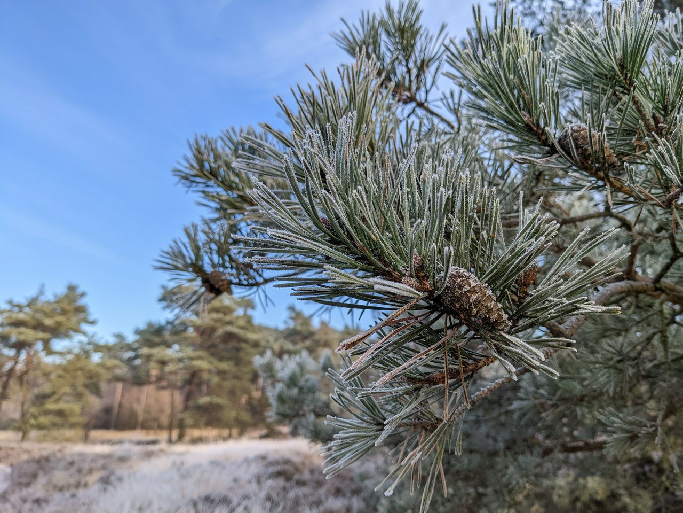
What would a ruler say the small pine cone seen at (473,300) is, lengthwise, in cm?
4.2
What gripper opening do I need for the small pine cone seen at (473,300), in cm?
2.3
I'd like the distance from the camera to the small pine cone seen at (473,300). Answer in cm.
25.7
